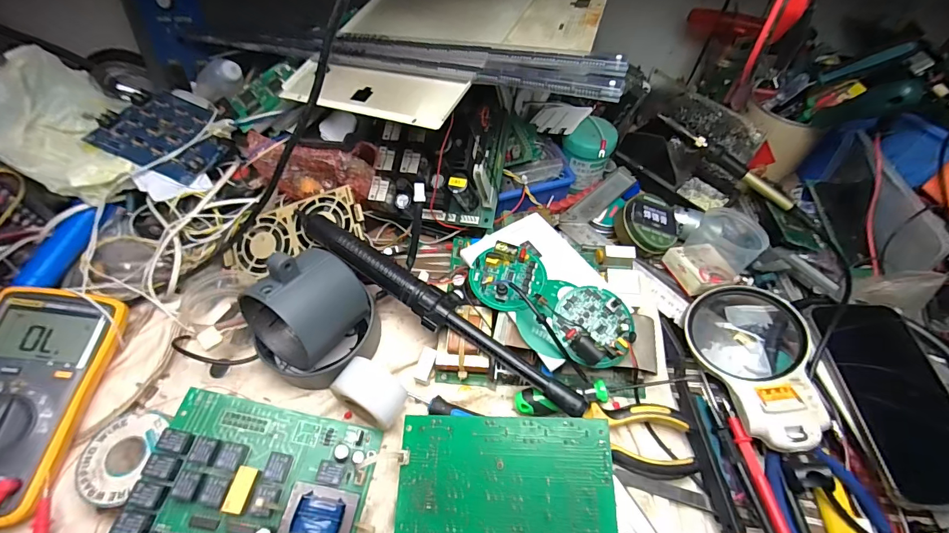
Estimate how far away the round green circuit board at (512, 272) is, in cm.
38.7
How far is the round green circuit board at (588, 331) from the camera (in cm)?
36.8
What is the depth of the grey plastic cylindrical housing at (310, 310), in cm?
36.2
